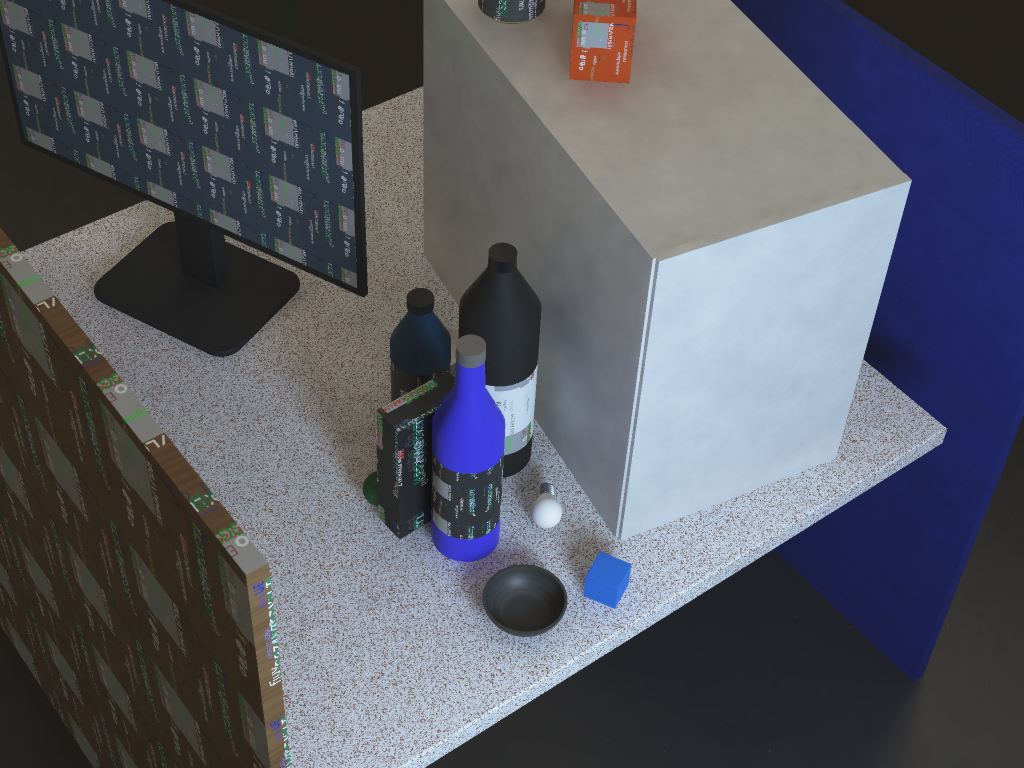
The estimated depth of the box near x=408, y=455 from the camera is 1.8 m.
The range from the camera to the cube near x=607, y=580 is 1.8 m.
Relative to the camera, the bowl near x=525, y=600 sits at a depth of 1.8 m.
Between the bottle near x=509, y=346 and pixel x=133, y=280, the more distant from the lens is pixel x=133, y=280.
Along the depth axis, pixel x=165, y=211 lies beyond pixel x=710, y=415 by 0.4 m.
The camera is separated from pixel x=228, y=611 by 1.4 m.
In camera coordinates, pixel x=959, y=75 has a depth of 3.6 m.
